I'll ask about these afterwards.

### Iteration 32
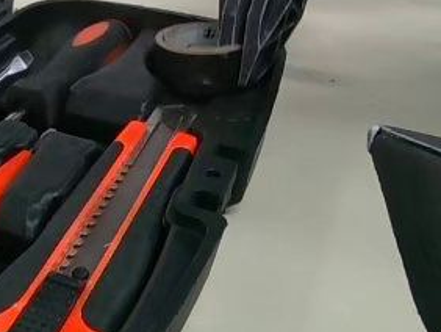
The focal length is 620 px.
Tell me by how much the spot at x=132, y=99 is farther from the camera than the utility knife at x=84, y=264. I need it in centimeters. Roughly 7.0 cm.
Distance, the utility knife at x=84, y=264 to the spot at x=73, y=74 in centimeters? Roughly 10.7 cm.

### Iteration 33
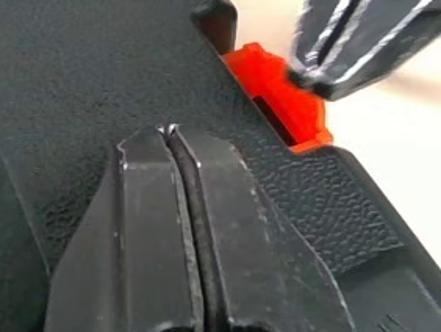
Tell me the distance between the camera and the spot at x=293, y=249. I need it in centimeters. Roughly 7.1 cm.
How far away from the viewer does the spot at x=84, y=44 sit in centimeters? Roughly 11.4 cm.
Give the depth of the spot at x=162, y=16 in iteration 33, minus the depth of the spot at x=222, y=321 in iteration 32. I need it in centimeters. -6.6 cm.
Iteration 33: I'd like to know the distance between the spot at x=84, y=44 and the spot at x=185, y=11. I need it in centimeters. Roughly 2.3 cm.
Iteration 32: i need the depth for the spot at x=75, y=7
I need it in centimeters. Roughly 30.8 cm.
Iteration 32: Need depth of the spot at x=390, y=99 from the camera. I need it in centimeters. Roughly 30.0 cm.
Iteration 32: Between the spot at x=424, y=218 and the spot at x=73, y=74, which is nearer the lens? The spot at x=424, y=218.
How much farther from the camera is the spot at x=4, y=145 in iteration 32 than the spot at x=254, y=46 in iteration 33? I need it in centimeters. 8.5 cm.
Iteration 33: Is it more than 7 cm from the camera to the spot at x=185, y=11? Yes.
